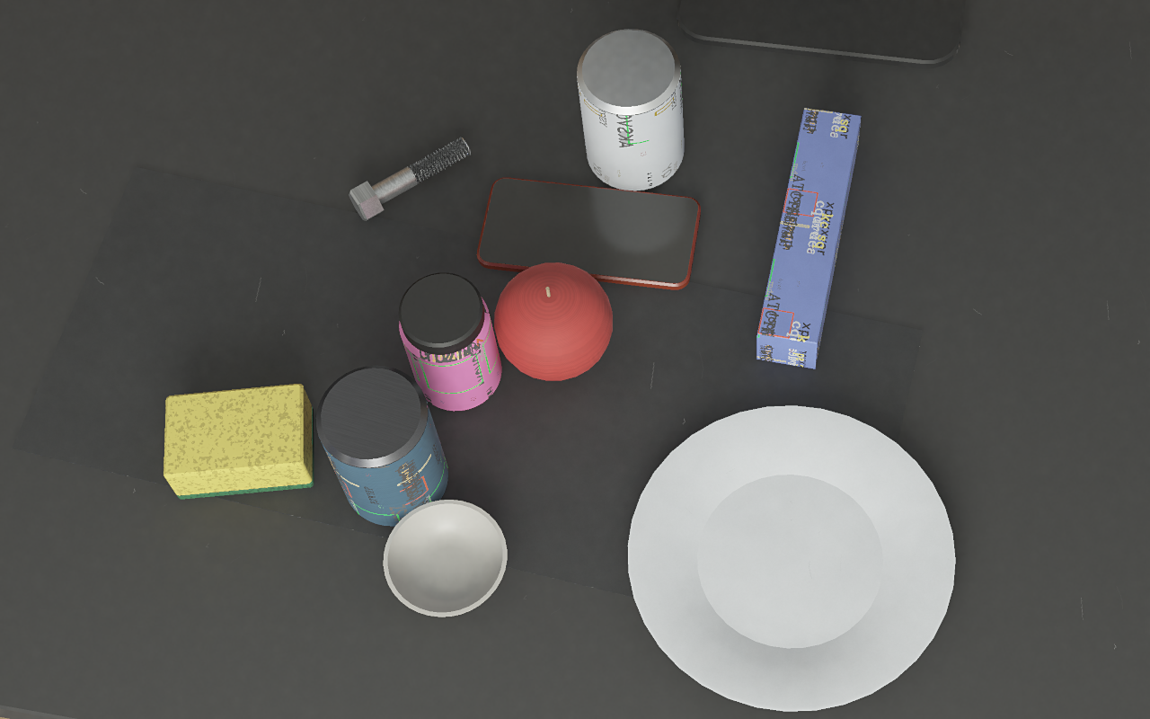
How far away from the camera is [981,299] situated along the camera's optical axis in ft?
4.610

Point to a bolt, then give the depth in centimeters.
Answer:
[405,179], 146.4 centimeters

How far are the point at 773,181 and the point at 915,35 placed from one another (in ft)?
0.543

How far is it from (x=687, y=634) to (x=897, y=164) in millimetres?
405

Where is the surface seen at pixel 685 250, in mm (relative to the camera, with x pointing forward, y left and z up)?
(1431, -81, 80)

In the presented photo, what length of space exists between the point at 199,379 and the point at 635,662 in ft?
1.261

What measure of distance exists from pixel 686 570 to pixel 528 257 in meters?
0.270

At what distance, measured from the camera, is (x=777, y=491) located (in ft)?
4.413

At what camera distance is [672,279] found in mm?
1421

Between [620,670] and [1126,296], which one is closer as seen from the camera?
[620,670]

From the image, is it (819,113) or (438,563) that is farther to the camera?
(819,113)

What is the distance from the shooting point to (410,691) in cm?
130.5

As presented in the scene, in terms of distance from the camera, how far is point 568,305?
4.401 ft

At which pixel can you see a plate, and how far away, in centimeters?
[791,558], 132.2 centimeters

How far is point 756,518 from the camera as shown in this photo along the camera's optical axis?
133.7cm

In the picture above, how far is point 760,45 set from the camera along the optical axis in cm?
150.9

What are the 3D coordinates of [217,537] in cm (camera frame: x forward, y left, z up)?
(136.6, 25.0, -12.4)

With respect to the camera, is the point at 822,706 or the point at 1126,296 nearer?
the point at 822,706

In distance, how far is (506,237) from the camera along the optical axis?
1.447 metres
